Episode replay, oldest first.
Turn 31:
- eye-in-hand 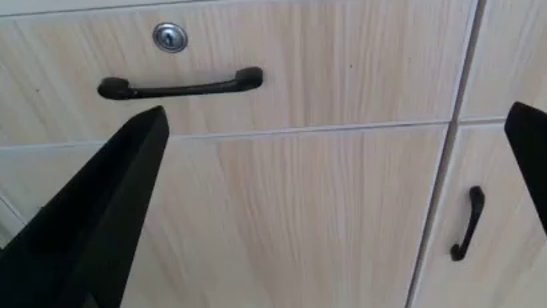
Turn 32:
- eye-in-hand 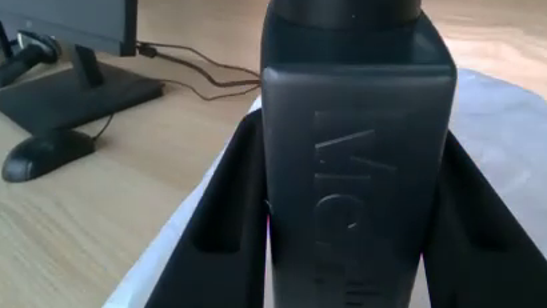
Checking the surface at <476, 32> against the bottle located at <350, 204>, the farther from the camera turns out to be the surface at <476, 32>.
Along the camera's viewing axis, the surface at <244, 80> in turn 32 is 0.643 m out.
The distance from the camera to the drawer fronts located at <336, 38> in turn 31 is 0.300 m.
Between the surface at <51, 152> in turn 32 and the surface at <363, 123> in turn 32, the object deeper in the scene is the surface at <51, 152> in turn 32.
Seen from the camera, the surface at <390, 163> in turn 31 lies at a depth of 0.418 m.
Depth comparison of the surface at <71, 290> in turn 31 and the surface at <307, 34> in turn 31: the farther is the surface at <307, 34> in turn 31.
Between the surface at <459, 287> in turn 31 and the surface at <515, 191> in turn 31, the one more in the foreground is the surface at <515, 191> in turn 31.
